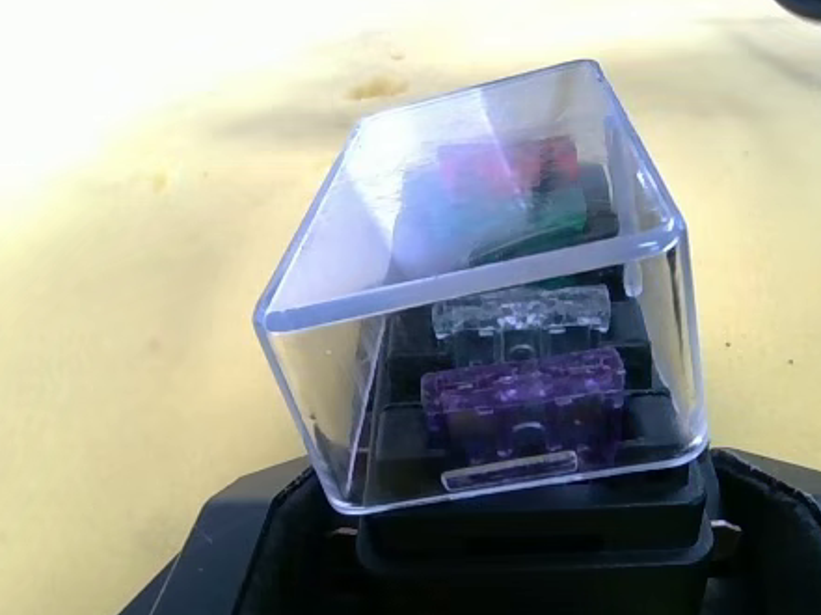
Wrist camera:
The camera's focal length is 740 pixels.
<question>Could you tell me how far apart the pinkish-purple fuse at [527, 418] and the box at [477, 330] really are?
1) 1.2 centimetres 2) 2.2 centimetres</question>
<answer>1) 1.2 centimetres</answer>
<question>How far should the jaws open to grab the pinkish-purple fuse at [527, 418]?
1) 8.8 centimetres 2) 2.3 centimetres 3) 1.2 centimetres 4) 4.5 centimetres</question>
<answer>3) 1.2 centimetres</answer>
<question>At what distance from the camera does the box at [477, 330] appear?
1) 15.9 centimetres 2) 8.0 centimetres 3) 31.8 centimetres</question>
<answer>2) 8.0 centimetres</answer>
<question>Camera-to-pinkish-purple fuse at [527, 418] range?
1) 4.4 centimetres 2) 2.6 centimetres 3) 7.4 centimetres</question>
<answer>3) 7.4 centimetres</answer>
